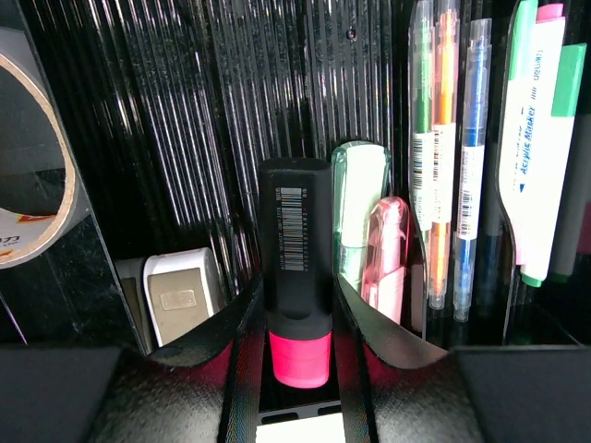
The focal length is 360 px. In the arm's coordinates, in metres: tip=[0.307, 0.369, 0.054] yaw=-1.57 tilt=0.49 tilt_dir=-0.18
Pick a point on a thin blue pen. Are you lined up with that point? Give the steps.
Thin blue pen: at (478, 51)
Spot straight below the gripper: (299, 270)
Offset right in the picture ≈ 0.080 m
Offset up in the picture ≈ 0.084 m
Picture right, in the arm's axes = (cos(yaw), sin(yaw)) = (cos(-1.57), sin(-1.57)) = (0.001, -1.000)
Picture up, in the arm's axes = (-sin(yaw), cos(yaw)) = (1.000, 0.001)
Move = offset right × picture right + offset up × picture up = 0.080 × (0.001, -1.000) + 0.084 × (1.000, 0.001) = (0.084, -0.080) m
Goal = tip + move = (0.307, 0.369) + (0.084, -0.080) = (0.391, 0.289) m
Length of the move = √(0.084² + (-0.080)²) = 0.116 m
Lined up (within 0.02 m)? 0.116 ≥ 0.02, so no
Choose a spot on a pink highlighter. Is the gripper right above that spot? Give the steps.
Pink highlighter: at (382, 283)
Spot straight below the gripper: (299, 270)
Offset right in the picture ≈ 0.043 m
Offset up in the picture ≈ -0.020 m
Picture right, in the arm's axes = (cos(yaw), sin(yaw)) = (cos(-1.57), sin(-1.57)) = (0.001, -1.000)
Picture up, in the arm's axes = (-sin(yaw), cos(yaw)) = (1.000, 0.001)
Move = offset right × picture right + offset up × picture up = 0.043 × (0.001, -1.000) + (-0.020) × (1.000, 0.001) = (-0.020, -0.043) m
Goal = tip + move = (0.307, 0.369) + (-0.020, -0.043) = (0.287, 0.326) m
Length of the move = √((-0.020)² + (-0.043)²) = 0.047 m
Lined up (within 0.02 m)? 0.047 ≥ 0.02, so no
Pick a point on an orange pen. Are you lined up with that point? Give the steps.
Orange pen: at (448, 23)
Spot straight below the gripper: (299, 270)
Offset right in the picture ≈ 0.064 m
Offset up in the picture ≈ 0.094 m
Picture right, in the arm's axes = (cos(yaw), sin(yaw)) = (cos(-1.57), sin(-1.57)) = (0.001, -1.000)
Picture up, in the arm's axes = (-sin(yaw), cos(yaw)) = (1.000, 0.001)
Move = offset right × picture right + offset up × picture up = 0.064 × (0.001, -1.000) + 0.094 × (1.000, 0.001) = (0.094, -0.064) m
Goal = tip + move = (0.307, 0.369) + (0.094, -0.064) = (0.401, 0.305) m
Length of the move = √(0.094² + (-0.064)²) = 0.114 m
Lined up (within 0.02 m)? 0.114 ≥ 0.02, so no
